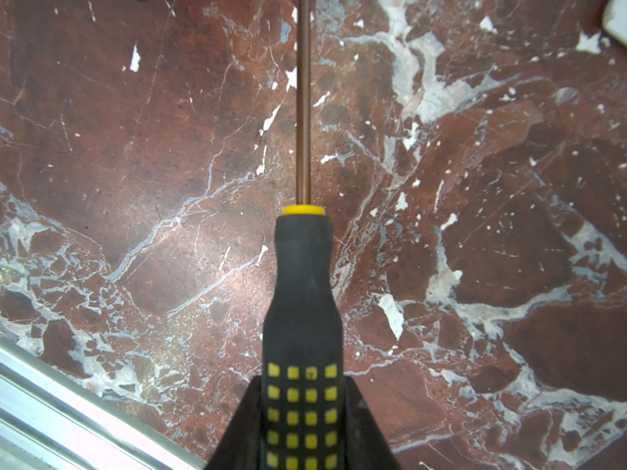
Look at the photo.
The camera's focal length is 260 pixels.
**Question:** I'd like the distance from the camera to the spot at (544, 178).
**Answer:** The range from the camera to the spot at (544, 178) is 14.7 cm.

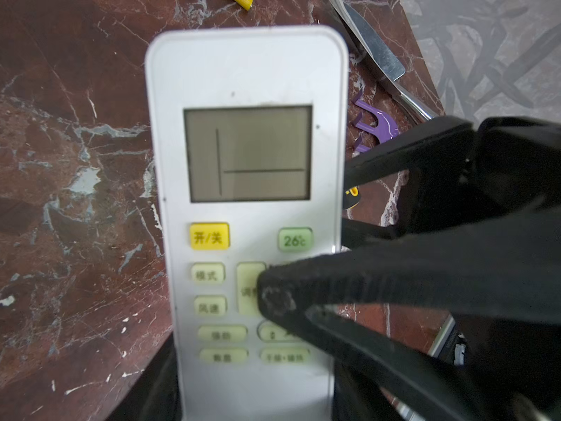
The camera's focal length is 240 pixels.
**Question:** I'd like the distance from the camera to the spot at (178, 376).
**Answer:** The range from the camera to the spot at (178, 376) is 8.0 cm.

